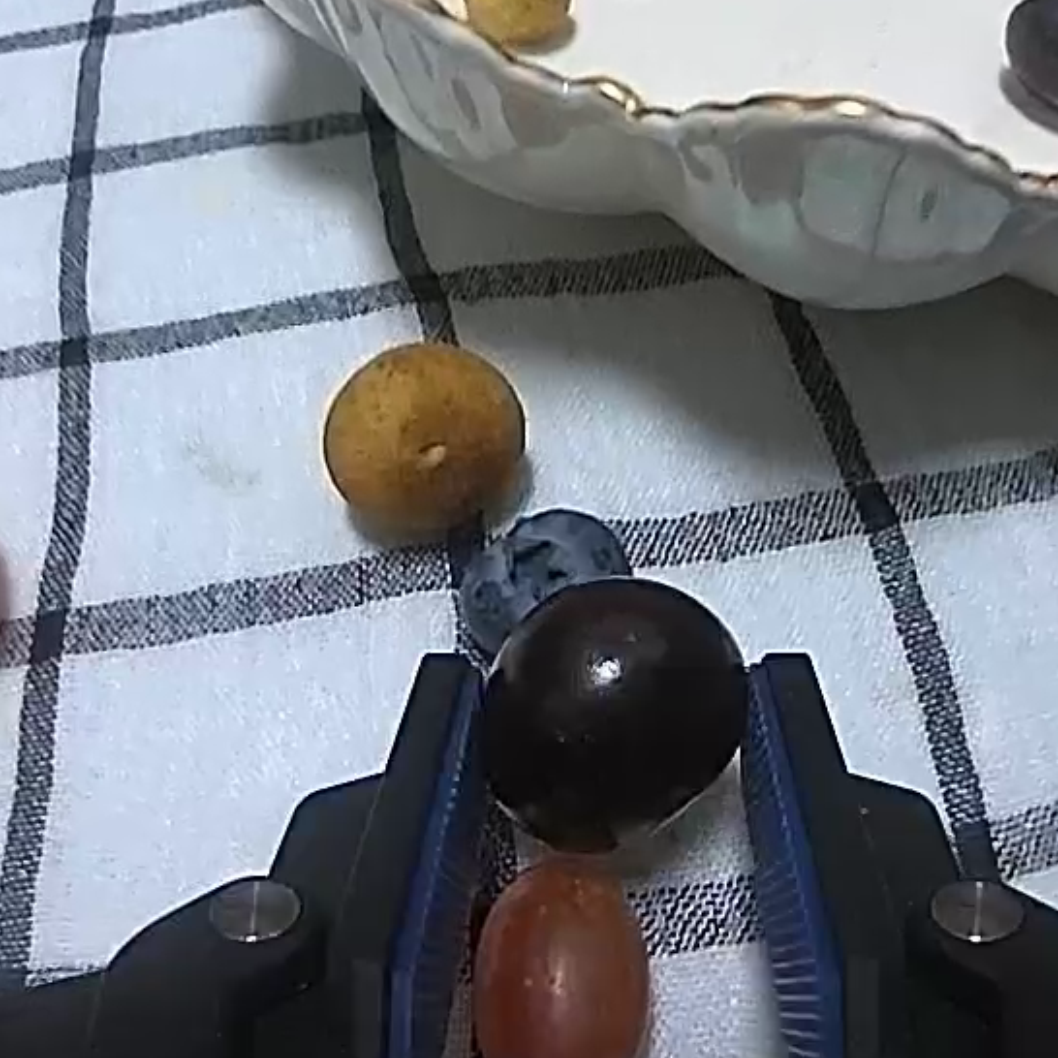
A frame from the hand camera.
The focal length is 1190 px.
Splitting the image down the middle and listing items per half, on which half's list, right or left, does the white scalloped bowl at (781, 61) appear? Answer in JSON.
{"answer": "right"}
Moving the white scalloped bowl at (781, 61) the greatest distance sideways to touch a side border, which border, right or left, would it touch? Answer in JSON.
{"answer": "left"}
